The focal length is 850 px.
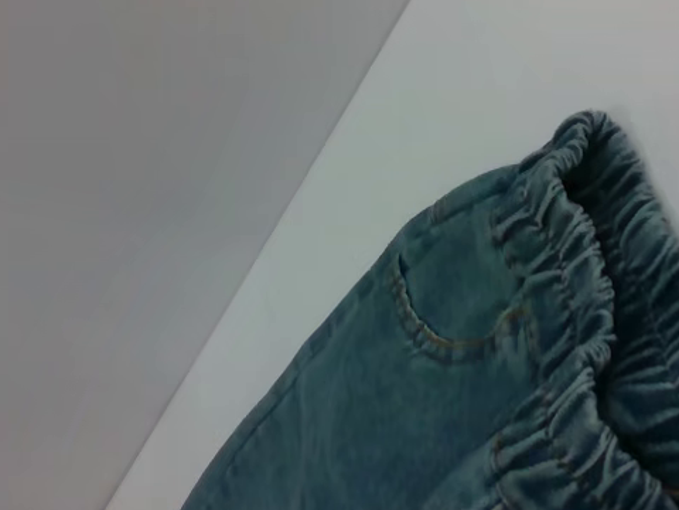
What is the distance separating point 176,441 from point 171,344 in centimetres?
8.0

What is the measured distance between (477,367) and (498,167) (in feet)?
0.245

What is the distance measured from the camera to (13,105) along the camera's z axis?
43.8 cm

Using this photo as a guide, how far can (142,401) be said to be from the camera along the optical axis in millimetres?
656

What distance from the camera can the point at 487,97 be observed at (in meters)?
0.357

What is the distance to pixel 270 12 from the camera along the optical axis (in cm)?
43.2

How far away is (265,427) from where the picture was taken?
18.83 inches

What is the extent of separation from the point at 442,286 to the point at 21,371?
0.373 metres

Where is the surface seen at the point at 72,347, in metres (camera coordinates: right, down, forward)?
(-0.179, 0.063, 0.592)

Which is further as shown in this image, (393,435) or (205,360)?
(205,360)

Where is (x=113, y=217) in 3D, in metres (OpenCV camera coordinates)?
(-0.132, -0.022, 0.510)

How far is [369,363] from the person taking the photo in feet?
1.223

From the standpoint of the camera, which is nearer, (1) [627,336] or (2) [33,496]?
(1) [627,336]

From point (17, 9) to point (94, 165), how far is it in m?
0.100

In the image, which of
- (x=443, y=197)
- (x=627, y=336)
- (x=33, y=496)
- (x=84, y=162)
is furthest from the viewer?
(x=33, y=496)

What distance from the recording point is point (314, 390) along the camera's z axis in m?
0.421

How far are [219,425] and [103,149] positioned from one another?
0.198m

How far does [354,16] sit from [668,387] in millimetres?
282

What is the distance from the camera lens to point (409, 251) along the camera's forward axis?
0.361 meters

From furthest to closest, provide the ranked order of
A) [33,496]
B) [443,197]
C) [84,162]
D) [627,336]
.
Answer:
[33,496]
[84,162]
[443,197]
[627,336]

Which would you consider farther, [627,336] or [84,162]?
[84,162]

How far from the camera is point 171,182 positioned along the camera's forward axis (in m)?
0.499

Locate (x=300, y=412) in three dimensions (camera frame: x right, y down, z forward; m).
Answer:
(-0.020, 0.080, 0.439)
